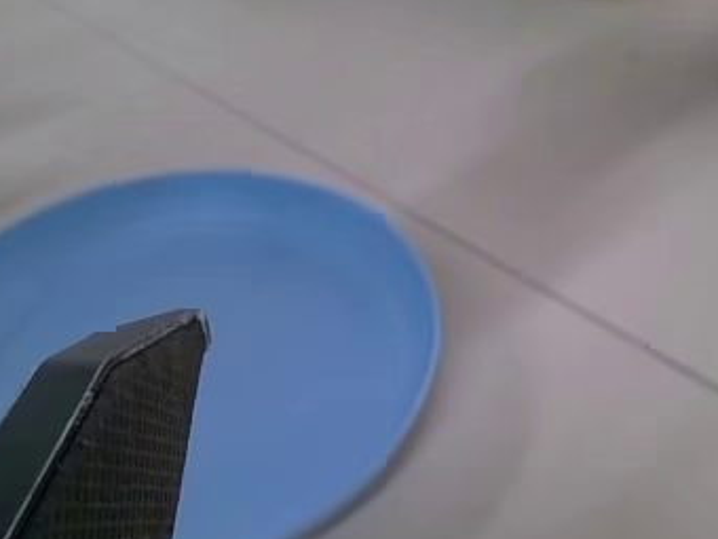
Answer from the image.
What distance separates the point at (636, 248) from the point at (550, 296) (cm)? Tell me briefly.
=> Best guess: 4.8 centimetres.
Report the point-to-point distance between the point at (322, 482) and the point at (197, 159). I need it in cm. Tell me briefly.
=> About 21.7 centimetres apart.
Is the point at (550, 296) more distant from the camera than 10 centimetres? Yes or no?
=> Yes
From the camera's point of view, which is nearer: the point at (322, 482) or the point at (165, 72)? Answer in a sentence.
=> The nearer one is the point at (322, 482).
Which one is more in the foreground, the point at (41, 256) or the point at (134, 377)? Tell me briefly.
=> Should be the point at (134, 377).
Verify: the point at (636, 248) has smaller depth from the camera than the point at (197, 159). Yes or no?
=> Yes
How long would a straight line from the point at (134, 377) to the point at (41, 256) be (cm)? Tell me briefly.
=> Estimated: 28.4 centimetres.
